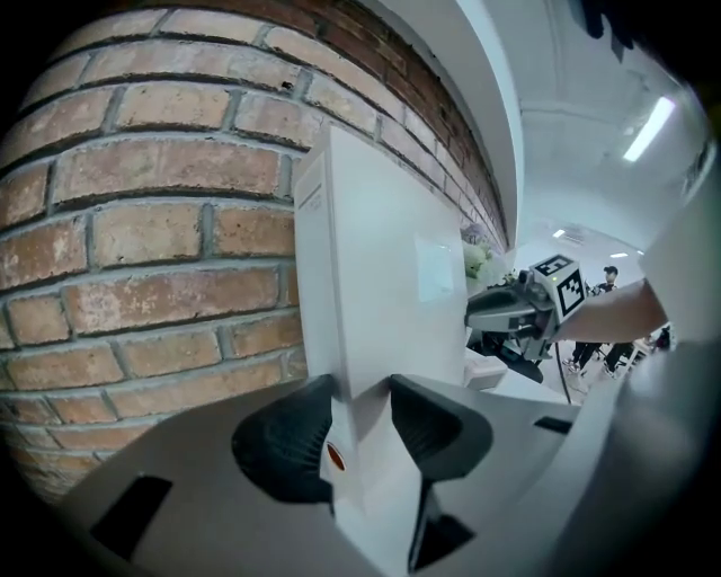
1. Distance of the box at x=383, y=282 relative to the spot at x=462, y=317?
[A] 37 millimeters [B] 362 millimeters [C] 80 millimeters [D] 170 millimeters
D
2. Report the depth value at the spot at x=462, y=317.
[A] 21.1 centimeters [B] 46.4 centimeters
A
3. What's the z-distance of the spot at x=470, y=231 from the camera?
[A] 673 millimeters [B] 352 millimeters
B
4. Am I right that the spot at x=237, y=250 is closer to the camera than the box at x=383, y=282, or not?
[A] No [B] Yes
A
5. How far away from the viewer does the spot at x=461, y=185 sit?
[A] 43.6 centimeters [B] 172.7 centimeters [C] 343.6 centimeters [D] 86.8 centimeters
A
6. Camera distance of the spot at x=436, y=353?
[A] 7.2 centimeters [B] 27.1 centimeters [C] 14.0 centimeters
C
